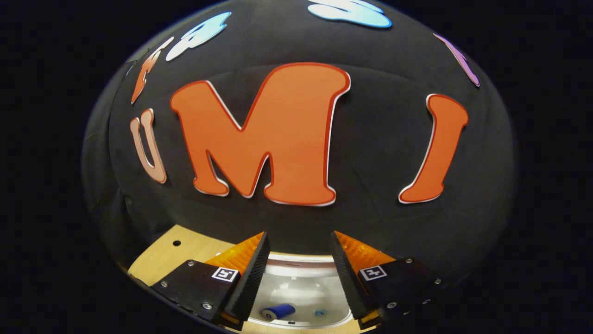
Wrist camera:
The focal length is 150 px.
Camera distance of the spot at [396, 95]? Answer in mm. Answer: The spot at [396, 95] lies at roughly 173 millimetres from the camera.
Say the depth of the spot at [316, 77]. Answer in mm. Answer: Seen from the camera, the spot at [316, 77] lies at a depth of 179 millimetres.
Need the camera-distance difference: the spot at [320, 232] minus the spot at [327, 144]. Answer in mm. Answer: How much farther the spot at [320, 232] is than the spot at [327, 144] from the camera: 127 millimetres.
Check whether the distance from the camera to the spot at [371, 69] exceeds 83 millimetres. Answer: Yes.
